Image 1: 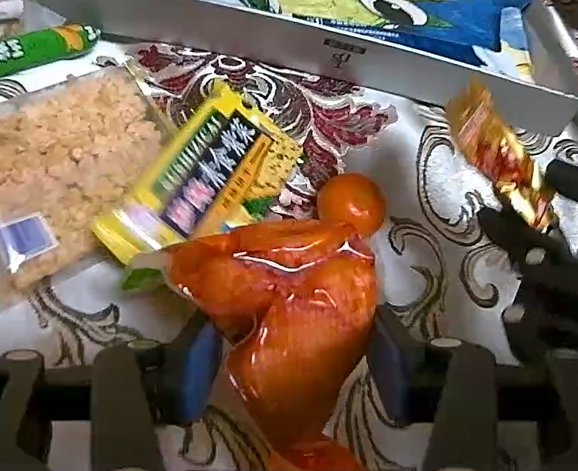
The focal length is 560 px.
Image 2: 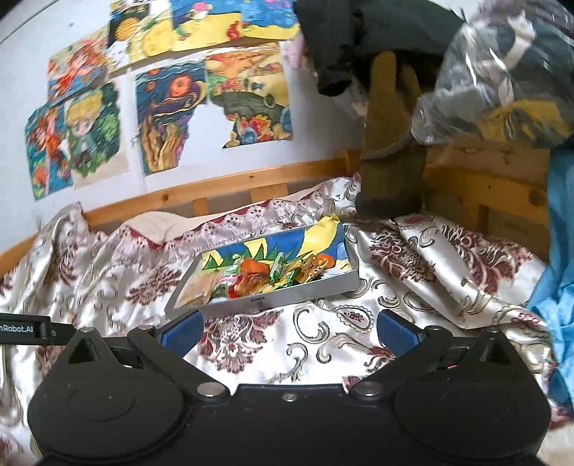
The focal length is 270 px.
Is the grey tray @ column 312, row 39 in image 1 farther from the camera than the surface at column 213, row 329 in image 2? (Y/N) N.
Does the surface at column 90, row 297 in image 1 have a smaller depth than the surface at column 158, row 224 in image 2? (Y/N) Y.
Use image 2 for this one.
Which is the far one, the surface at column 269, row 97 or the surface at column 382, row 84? surface at column 269, row 97
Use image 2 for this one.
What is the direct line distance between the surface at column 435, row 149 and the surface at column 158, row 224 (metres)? 0.794
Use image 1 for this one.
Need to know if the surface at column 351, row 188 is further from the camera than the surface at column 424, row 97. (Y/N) N.
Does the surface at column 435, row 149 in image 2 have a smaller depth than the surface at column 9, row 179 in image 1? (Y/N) N.
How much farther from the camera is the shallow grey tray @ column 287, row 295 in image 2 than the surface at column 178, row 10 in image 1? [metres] 0.147
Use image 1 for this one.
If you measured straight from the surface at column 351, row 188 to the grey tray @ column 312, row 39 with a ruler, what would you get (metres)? 0.090
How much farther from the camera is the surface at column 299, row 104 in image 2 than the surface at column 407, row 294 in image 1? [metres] 0.568
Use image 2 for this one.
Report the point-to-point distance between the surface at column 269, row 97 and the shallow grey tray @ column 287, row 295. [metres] 0.698
